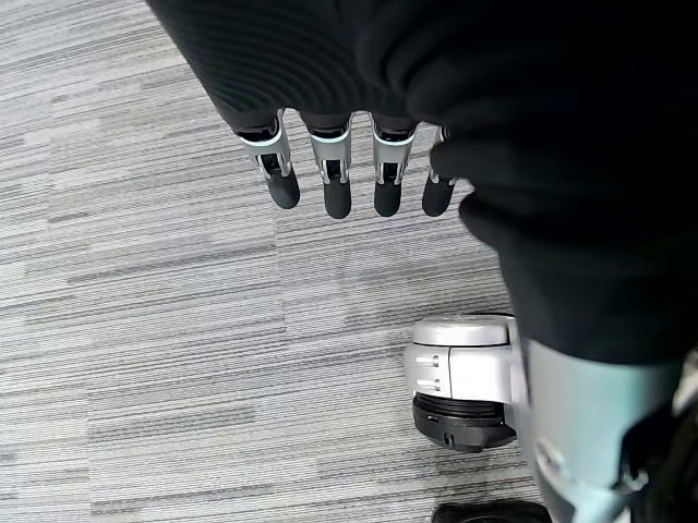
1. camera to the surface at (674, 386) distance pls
13.5 centimetres from the camera.
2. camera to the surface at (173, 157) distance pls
55.9 centimetres from the camera.
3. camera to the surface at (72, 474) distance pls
51.2 centimetres from the camera.
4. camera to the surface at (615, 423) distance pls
14.4 centimetres from the camera.
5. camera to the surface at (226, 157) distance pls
55.4 centimetres from the camera.
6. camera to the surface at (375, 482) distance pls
48.1 centimetres from the camera.
